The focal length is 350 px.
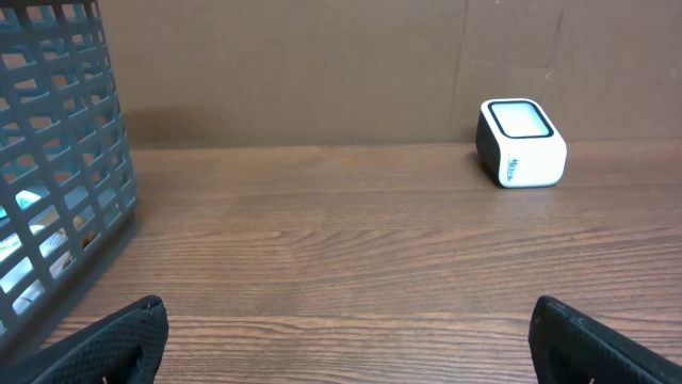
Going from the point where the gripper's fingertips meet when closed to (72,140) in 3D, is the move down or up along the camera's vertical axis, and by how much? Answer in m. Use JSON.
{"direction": "up", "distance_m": 0.079}

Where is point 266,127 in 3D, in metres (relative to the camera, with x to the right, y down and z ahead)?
(-0.137, -0.122, 0.635)

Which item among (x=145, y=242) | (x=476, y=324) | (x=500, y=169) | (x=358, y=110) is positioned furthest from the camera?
(x=358, y=110)

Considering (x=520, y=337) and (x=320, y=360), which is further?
(x=320, y=360)

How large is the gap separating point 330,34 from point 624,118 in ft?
1.712

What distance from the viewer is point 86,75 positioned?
31.9cm

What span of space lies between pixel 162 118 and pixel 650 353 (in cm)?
71.5

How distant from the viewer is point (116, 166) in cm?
36.4

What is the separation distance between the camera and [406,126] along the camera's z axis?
61.8 cm

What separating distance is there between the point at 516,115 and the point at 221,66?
476 millimetres

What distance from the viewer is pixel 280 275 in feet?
1.131

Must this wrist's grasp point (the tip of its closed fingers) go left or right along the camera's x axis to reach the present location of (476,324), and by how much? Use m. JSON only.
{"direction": "right", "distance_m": 0.113}

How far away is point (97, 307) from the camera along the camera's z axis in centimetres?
31.5

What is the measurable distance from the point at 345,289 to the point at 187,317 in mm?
143

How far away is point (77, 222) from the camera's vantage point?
12.01 inches

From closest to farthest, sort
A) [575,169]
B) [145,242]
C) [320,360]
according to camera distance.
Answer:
[320,360]
[145,242]
[575,169]

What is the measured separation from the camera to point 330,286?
1.081ft

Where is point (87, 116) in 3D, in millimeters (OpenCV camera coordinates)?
(-227, -69, 307)

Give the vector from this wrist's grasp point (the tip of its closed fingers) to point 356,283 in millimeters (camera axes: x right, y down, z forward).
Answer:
(15, 52, 237)

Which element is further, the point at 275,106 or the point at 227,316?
the point at 275,106

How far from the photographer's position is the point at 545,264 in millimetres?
345

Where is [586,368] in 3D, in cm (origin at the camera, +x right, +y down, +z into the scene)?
(4.9, 3.5, 6.8)

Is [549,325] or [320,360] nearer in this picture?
[549,325]

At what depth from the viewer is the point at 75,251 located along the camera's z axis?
0.981 ft

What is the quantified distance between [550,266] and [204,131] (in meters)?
0.587

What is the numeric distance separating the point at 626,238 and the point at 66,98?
558mm

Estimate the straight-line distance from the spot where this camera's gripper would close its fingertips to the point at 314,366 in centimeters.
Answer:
19.2
